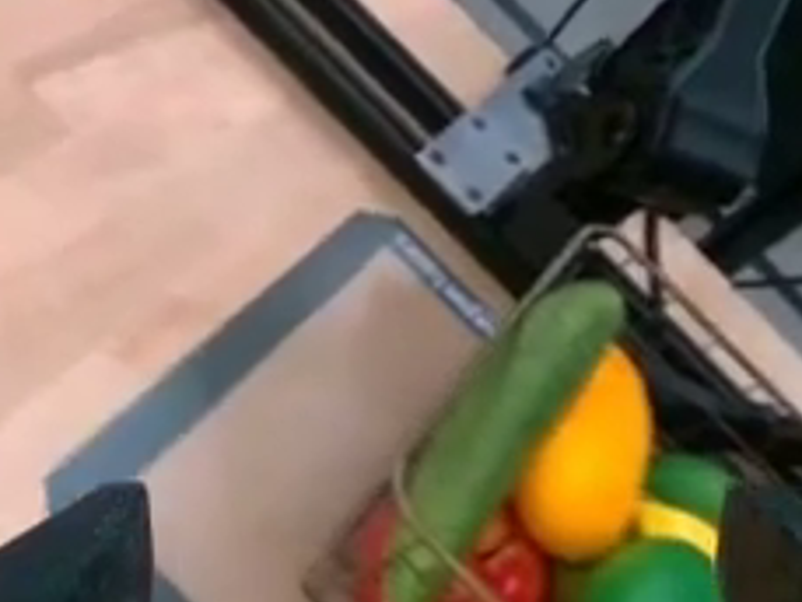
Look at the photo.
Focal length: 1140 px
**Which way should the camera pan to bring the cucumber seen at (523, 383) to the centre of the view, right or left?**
right

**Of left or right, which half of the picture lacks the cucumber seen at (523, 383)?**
left

